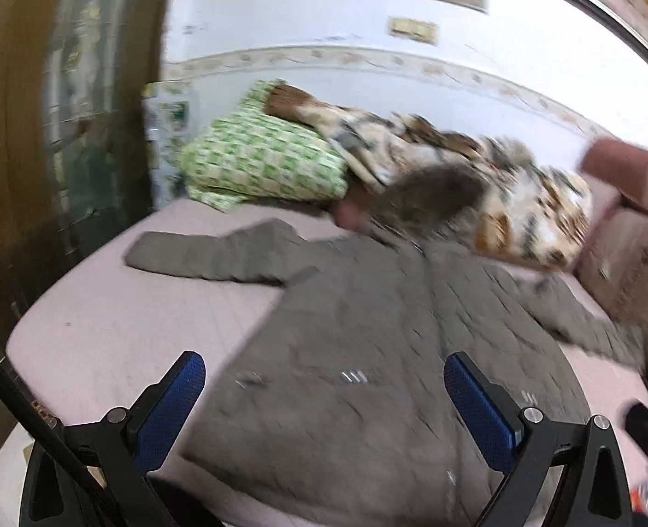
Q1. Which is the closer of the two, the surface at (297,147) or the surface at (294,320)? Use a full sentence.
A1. From the camera's viewpoint, the closer of the surface at (297,147) and the surface at (294,320) is the surface at (294,320).

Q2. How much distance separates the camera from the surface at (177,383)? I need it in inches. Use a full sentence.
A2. In this image, the depth of the surface at (177,383) is roughly 3.3 in.

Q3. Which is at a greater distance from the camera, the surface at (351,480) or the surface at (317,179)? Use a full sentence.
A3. Seen from the camera, of the surface at (351,480) and the surface at (317,179) the further one is the surface at (317,179).

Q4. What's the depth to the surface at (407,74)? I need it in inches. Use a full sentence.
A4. The camera sees the surface at (407,74) at a depth of 32.4 in.

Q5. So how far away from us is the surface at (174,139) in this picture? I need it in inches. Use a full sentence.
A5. The distance from the camera to the surface at (174,139) is 36.4 in.

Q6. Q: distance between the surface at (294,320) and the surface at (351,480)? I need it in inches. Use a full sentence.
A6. Going straight from the surface at (294,320) to the surface at (351,480) covers 9.2 in.

